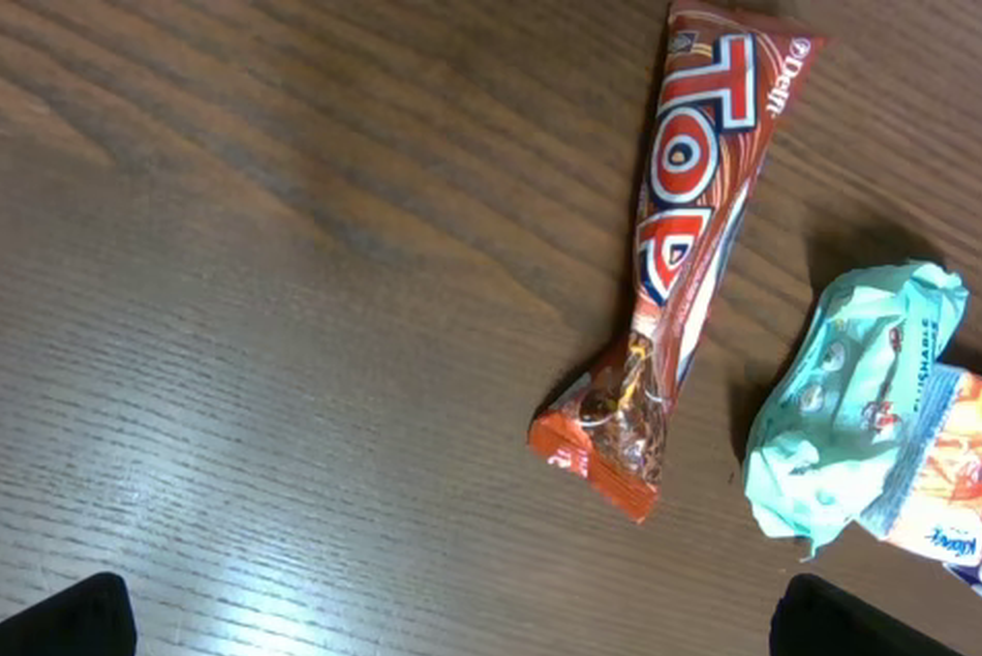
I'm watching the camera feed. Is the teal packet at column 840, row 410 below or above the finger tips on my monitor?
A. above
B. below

A

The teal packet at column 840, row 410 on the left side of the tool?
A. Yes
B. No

B

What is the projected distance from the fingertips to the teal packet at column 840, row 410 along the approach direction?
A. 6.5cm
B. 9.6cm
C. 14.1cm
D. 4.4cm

C

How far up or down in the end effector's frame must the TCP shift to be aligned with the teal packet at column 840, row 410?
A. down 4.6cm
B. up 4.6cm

A

